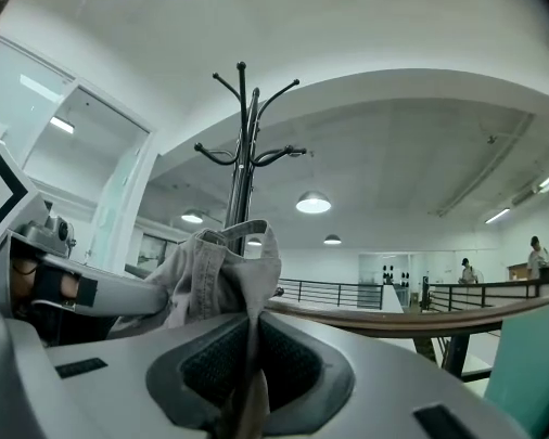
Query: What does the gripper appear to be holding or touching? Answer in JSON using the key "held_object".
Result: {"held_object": "greyish cloth item with a strap or loop"}
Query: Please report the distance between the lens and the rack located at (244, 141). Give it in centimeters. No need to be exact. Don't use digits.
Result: Forty-one centimetres
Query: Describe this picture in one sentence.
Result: A wide-angle view from a gripper shows a greyish cloth item in front of a black coat stand, inside a bright white room with hanging lamps, railings and people in the background.
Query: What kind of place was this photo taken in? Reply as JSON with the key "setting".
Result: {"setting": "large indoor space with white walls, ceiling lamps and railings"}
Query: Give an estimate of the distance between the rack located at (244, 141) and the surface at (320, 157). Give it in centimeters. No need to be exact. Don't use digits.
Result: Two hundred eighty-eight centimetres
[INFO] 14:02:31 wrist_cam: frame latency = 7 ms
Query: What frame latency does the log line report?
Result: The log line reports a frame latency of 7 ms.
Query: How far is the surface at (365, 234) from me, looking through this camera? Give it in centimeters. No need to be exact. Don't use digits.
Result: Four hundred eighty-six centimetres
